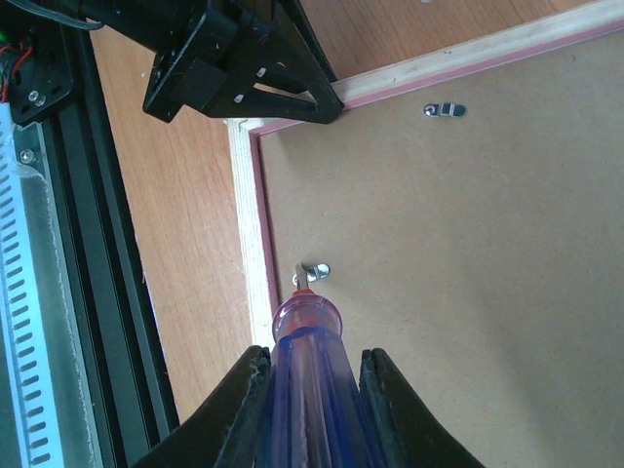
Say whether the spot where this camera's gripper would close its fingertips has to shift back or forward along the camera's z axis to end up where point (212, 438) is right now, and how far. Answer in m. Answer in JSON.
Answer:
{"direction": "back", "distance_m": 0.041}

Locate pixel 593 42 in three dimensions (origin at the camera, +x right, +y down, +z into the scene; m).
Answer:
(0.157, -0.106, 0.210)

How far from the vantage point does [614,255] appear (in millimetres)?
191

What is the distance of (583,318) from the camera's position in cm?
19.1

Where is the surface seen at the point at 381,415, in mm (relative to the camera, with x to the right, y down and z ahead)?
(11, 30, 61)

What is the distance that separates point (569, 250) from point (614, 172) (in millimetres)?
47

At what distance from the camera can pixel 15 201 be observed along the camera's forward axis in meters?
0.32

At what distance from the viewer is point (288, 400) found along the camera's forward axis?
0.07m

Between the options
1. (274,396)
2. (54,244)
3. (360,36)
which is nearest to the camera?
(274,396)

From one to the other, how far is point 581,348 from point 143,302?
268 millimetres

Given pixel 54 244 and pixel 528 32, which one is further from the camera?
pixel 54 244

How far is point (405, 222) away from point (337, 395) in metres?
0.17

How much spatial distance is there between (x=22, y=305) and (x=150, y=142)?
0.544 ft

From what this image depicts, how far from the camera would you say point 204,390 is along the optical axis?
24.7 centimetres

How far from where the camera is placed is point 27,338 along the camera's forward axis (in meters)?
0.29

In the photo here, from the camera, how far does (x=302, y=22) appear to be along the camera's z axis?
0.656 ft

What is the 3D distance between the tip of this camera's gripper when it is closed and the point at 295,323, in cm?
1.4

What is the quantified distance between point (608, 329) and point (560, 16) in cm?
17.1

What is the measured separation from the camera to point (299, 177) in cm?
25.0

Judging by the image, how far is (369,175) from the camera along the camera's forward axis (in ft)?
0.78

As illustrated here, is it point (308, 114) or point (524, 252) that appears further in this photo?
point (308, 114)

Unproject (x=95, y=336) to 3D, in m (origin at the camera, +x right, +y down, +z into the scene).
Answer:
(-0.159, 0.077, 0.278)

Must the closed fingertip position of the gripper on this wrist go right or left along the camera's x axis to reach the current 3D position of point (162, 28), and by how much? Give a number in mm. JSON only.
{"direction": "left", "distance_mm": 67}

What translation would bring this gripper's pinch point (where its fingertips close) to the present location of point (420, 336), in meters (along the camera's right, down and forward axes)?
(0.059, 0.026, 0.117)

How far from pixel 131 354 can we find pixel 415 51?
0.918 ft

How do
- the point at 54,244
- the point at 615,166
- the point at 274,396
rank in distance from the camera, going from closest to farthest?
the point at 274,396, the point at 615,166, the point at 54,244

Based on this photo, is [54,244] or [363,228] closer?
[363,228]
